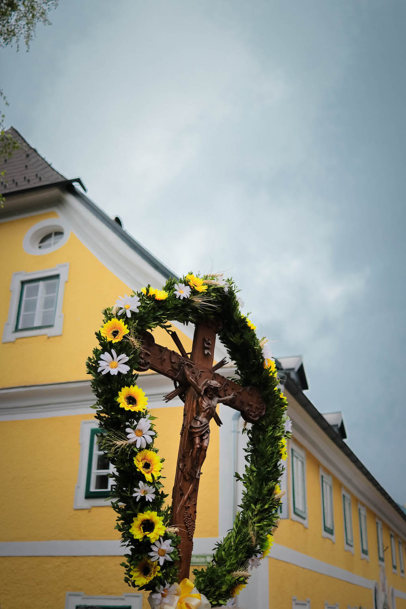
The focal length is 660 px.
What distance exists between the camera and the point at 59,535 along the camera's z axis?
33.5 ft

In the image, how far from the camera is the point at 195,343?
224 inches

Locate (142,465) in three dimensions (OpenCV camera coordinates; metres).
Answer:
(-0.43, 1.13, 4.61)

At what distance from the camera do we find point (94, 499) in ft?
33.3

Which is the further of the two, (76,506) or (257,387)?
(76,506)

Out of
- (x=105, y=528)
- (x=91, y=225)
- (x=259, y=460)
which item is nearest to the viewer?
(x=259, y=460)

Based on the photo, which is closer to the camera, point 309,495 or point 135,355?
point 135,355

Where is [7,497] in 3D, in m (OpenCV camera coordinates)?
(-3.21, 3.17, 10.75)

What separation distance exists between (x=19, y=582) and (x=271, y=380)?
6.59 m

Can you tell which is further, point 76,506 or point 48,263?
point 48,263

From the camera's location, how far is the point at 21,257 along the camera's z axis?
12.4m

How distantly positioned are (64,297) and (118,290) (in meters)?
1.10

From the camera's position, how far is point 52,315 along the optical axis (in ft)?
38.8

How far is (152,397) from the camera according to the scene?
1043 centimetres

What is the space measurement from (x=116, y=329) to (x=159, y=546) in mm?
1579

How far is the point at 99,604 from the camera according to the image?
31.3 ft

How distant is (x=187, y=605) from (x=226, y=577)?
46cm

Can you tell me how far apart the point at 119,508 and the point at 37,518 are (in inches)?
255

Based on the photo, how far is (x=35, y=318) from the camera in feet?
39.0

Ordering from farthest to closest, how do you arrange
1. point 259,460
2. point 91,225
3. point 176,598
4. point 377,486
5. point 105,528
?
point 377,486 > point 91,225 > point 105,528 > point 259,460 > point 176,598

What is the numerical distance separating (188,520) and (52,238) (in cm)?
865

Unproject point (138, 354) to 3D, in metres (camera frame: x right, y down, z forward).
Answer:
(-0.49, 0.38, 4.99)

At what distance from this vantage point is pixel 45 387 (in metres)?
10.9
